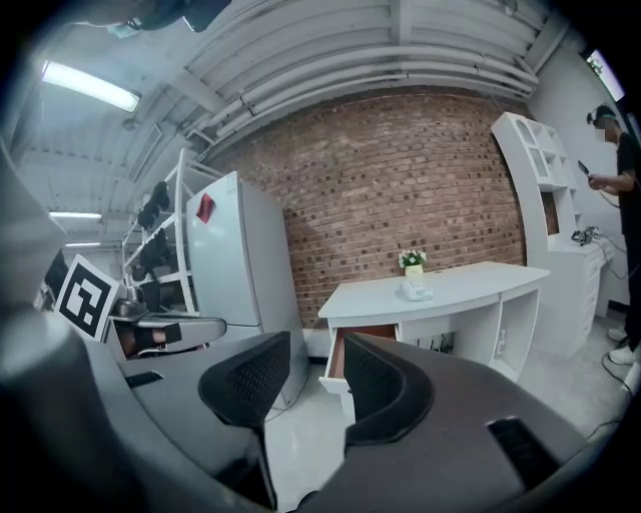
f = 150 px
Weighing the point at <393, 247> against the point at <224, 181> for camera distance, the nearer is the point at <224, 181>.
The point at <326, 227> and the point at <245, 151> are 1274 millimeters apart.
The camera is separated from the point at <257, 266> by 806 millimeters.
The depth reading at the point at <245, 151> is 1368 millimeters.
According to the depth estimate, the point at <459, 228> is 907 millimeters from the camera.
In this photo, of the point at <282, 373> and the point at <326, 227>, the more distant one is the point at <326, 227>.
